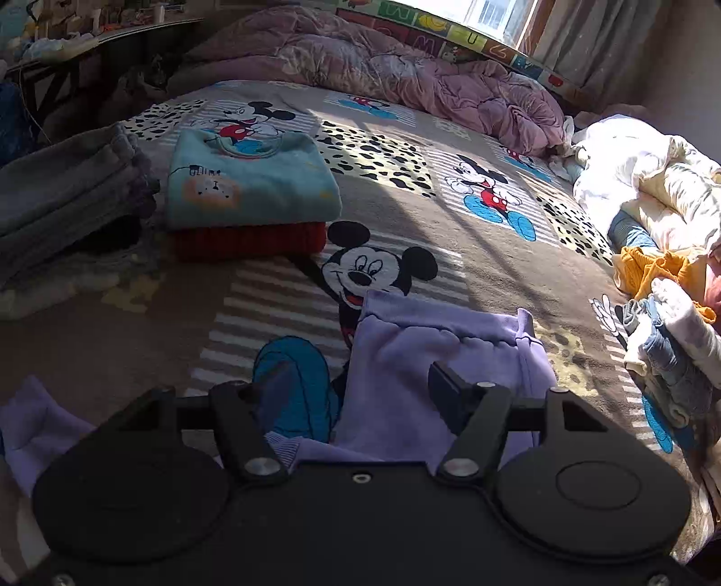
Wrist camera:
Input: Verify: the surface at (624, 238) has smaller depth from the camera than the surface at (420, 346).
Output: No
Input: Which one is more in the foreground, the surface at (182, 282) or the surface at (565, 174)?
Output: The surface at (182, 282)
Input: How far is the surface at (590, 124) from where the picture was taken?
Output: Approx. 117.1 centimetres
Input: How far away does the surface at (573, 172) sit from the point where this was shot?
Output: Approx. 110.3 centimetres
